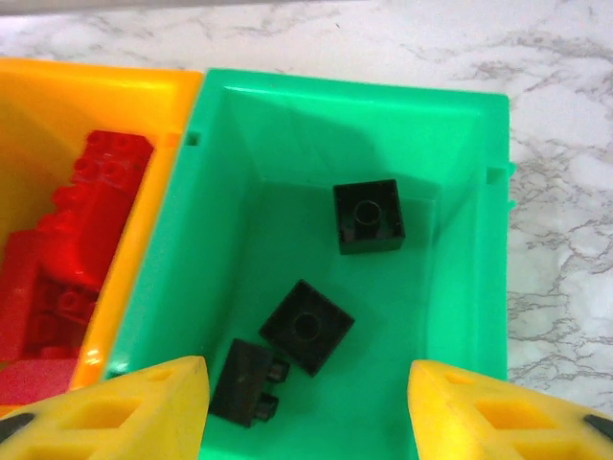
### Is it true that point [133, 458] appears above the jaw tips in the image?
No

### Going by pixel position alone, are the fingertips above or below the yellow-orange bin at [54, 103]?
Below

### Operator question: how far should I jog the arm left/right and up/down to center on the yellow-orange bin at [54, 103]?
0.126 meters left, 0.053 meters up

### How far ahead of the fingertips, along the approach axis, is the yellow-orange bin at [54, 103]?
About 0.123 meters

